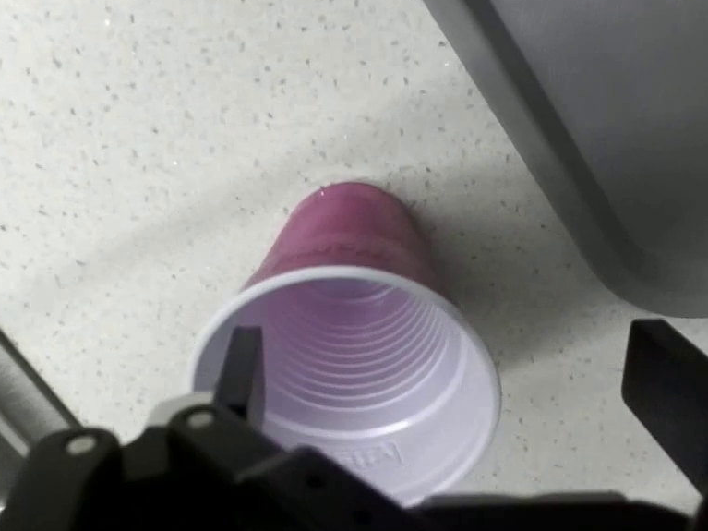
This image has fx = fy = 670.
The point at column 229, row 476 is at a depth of 9.6 centimeters.
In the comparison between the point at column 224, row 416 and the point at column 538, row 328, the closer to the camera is the point at column 224, row 416.
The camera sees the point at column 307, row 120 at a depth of 27.9 centimeters.
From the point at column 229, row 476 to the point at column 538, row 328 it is 24.9 centimeters.
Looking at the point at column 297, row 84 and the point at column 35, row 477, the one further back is the point at column 297, row 84.
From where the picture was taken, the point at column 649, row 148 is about 28.1 centimeters away.
